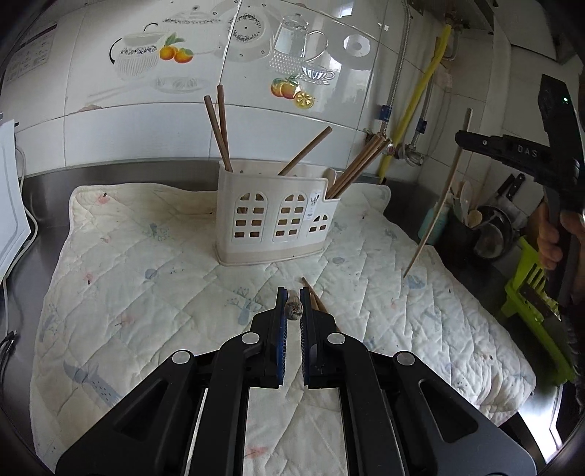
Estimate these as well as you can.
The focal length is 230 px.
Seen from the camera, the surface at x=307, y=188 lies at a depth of 31.1 centimetres.
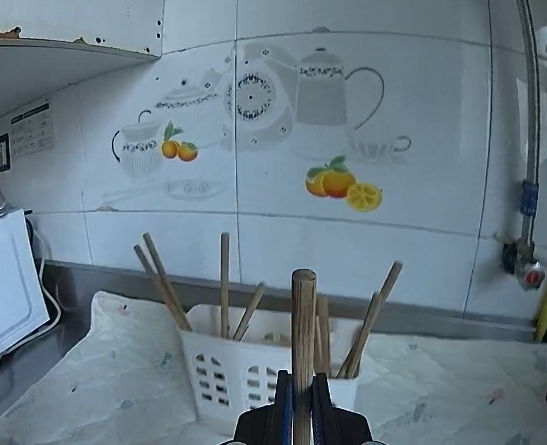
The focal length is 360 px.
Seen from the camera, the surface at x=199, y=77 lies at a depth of 48.3 centimetres.
